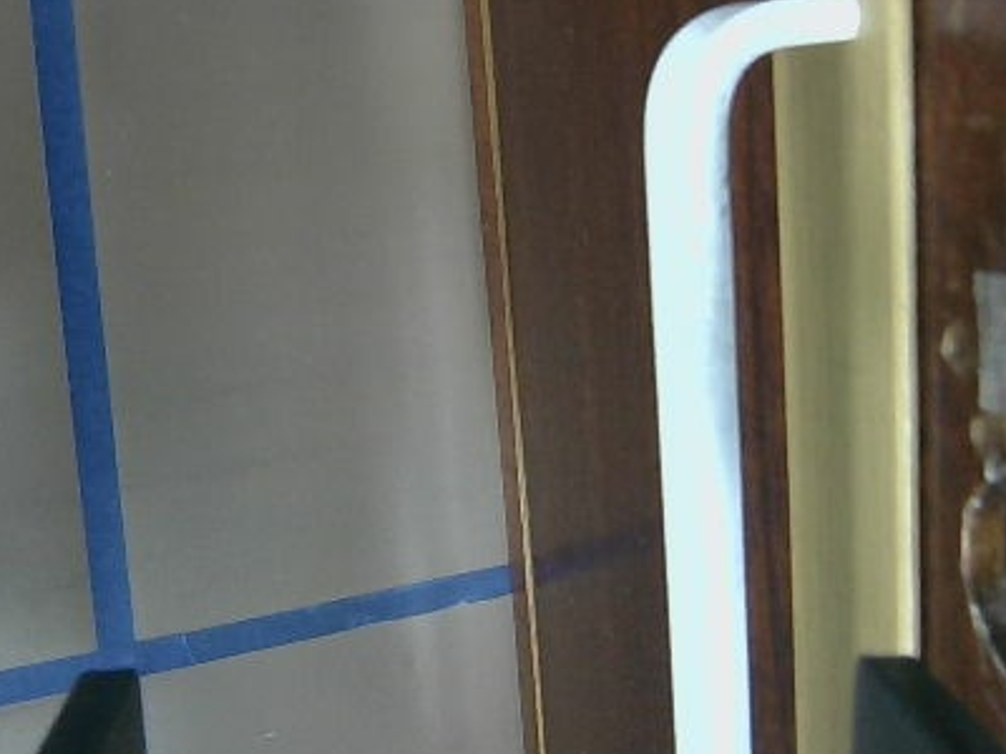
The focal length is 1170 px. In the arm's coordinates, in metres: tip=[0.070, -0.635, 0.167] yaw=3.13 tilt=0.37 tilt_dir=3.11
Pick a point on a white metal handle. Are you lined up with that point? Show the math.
White metal handle: at (702, 64)
Where the gripper would land: (226, 417)
Offset right in the picture ≈ 0.040 m
Offset up in the picture ≈ 0.085 m
Picture right, in the arm's axes = (cos(yaw), sin(yaw)) = (cos(3.13), sin(3.13)) = (-1.000, 0.012)
Picture up, in the arm's axes = (-sin(yaw), cos(yaw)) = (-0.012, -1.000)
Move = offset right × picture right + offset up × picture up = 0.040 × (-1.000, 0.012) + 0.085 × (-0.012, -1.000) = (-0.041, -0.085) m
New position = tip + move = (0.070, -0.635) + (-0.041, -0.085) = (0.029, -0.720) m
Length of the move = √((-0.041)² + (-0.085)²) = 0.094 m
Lined up (within 0.02 m)? 0.094 ≥ 0.02, so no
